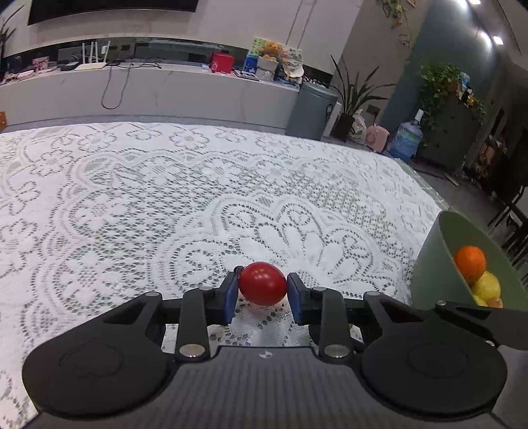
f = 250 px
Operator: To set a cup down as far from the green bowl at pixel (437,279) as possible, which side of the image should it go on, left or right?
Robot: left
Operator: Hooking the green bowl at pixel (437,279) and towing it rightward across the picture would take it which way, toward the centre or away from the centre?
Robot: away from the centre
